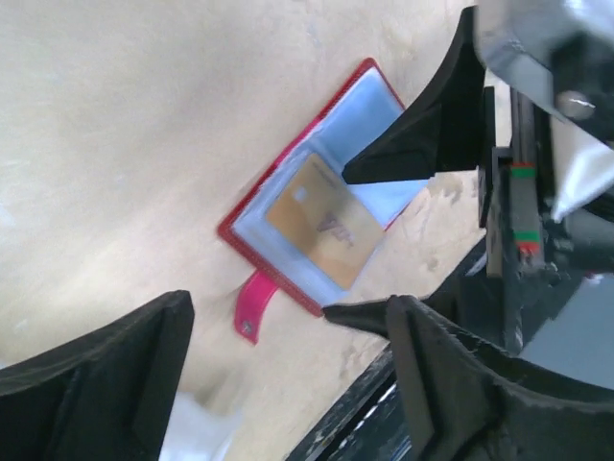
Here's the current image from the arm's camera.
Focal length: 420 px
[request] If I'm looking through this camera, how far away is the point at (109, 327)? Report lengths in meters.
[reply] 0.105 meters
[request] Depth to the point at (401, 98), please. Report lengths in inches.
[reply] 12.2 inches
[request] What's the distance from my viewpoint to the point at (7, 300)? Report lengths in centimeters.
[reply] 21.7 centimeters
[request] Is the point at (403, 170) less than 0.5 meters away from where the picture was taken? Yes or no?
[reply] yes
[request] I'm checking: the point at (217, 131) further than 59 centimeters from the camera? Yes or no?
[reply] no
